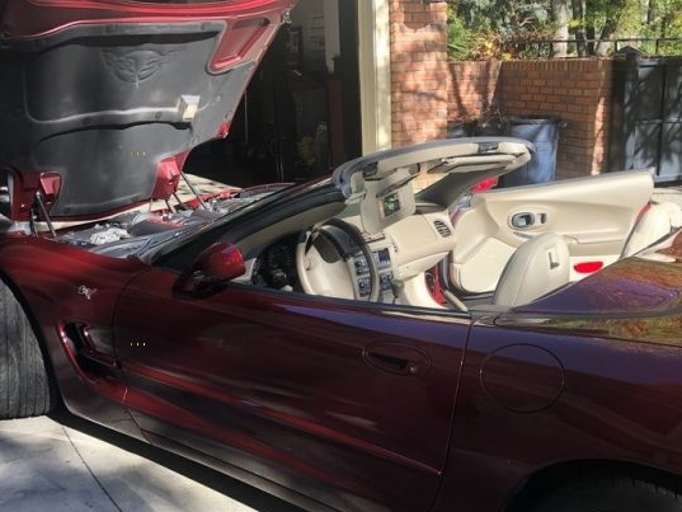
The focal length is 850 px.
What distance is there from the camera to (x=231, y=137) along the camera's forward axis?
12485mm

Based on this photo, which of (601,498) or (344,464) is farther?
(344,464)

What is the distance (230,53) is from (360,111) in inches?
137

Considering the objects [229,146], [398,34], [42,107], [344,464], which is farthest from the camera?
[229,146]

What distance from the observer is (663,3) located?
17997 mm

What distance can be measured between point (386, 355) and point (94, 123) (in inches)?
133

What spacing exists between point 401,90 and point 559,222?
473cm

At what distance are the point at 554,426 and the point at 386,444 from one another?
57cm

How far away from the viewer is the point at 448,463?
2.22 metres

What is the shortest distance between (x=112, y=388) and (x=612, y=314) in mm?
2044

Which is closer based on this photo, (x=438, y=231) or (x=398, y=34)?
(x=438, y=231)

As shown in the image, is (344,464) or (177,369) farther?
(177,369)

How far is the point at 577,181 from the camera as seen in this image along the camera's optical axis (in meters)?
3.88

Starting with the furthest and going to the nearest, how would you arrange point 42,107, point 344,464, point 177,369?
point 42,107
point 177,369
point 344,464

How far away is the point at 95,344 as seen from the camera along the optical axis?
136 inches

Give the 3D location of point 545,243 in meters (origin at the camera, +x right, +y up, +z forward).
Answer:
(0.67, 0.04, 2.79)

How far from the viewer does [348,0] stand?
873cm

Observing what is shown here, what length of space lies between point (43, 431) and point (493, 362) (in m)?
2.54

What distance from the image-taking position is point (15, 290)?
374 centimetres

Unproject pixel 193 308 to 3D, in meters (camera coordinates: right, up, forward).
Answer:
(-0.51, -0.18, 3.02)

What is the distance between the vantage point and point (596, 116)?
28.4 feet

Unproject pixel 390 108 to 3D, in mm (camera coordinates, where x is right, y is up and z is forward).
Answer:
(491, 1449, 8435)

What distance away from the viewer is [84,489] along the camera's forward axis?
11.1ft
